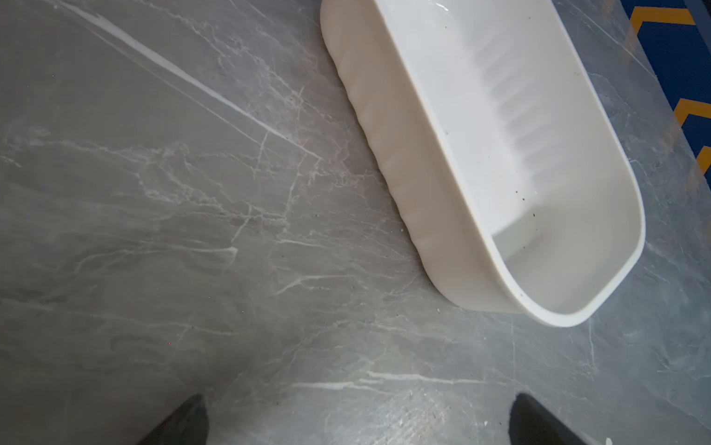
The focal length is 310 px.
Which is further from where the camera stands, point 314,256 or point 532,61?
point 532,61

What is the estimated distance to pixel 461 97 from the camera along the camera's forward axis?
25.6 centimetres

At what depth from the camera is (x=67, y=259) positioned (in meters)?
0.128

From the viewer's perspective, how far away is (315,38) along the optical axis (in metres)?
0.210

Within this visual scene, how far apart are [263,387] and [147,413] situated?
44 mm

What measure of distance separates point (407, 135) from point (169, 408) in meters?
0.157

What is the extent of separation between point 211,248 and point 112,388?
6.2cm

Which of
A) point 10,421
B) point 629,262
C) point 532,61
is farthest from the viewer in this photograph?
point 532,61

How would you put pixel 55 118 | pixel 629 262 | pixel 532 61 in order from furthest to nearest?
pixel 532 61 > pixel 629 262 > pixel 55 118

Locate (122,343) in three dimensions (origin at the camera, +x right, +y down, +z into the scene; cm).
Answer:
(-9.3, 4.6, 12.8)

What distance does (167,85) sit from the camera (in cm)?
16.3

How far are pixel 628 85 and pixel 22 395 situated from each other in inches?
24.60

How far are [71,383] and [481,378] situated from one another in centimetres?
20.5

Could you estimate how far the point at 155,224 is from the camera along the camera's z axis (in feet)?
0.472

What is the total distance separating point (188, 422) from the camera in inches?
3.18

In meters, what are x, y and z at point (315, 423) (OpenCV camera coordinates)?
(-0.019, 0.091, 0.148)

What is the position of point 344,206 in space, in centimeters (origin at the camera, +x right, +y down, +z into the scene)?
(-0.6, -0.8, 18.6)

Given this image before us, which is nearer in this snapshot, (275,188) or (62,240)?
(62,240)

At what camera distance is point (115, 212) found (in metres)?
0.139

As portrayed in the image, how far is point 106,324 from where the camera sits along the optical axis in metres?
0.127

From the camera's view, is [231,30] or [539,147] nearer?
[231,30]

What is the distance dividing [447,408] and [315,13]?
0.818ft

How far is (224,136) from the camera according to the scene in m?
0.168
